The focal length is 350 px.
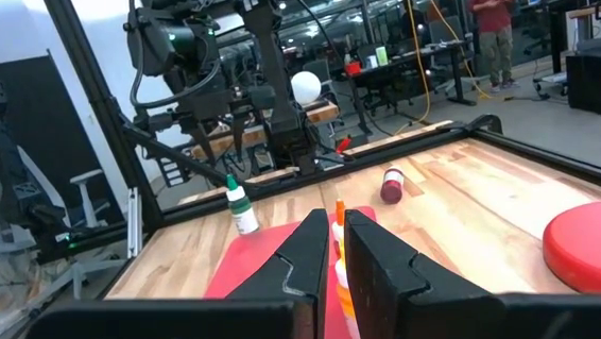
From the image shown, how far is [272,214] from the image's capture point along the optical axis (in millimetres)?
676

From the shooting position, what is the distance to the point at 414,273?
0.07 meters

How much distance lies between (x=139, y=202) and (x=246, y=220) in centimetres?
31.8

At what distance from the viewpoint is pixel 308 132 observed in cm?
73.6

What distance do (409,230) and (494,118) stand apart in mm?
422

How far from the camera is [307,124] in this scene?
2.393 feet

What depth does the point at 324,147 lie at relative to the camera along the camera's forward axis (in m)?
0.81

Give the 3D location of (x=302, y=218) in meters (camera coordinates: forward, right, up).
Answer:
(0.613, 0.003, -0.086)

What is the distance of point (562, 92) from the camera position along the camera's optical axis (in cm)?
376.1

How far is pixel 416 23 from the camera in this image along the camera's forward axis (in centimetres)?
452.3

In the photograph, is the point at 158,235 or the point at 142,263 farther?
the point at 158,235

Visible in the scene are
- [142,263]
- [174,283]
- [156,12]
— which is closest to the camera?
[156,12]

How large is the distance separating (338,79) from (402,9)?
133.6 centimetres

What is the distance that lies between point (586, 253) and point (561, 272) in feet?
0.09

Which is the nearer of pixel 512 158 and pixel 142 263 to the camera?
pixel 512 158

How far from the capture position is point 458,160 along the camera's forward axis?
65.0 cm

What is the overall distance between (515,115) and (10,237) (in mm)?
4604

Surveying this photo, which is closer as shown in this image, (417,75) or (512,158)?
(512,158)

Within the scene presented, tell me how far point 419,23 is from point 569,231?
4852 mm

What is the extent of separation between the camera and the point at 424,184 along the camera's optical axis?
599 millimetres

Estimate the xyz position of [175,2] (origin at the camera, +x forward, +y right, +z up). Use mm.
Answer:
(464, -167, 224)

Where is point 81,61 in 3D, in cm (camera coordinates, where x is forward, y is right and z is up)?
(67.3, -42.6, 21.0)

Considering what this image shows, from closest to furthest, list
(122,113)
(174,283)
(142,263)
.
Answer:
1. (174,283)
2. (142,263)
3. (122,113)
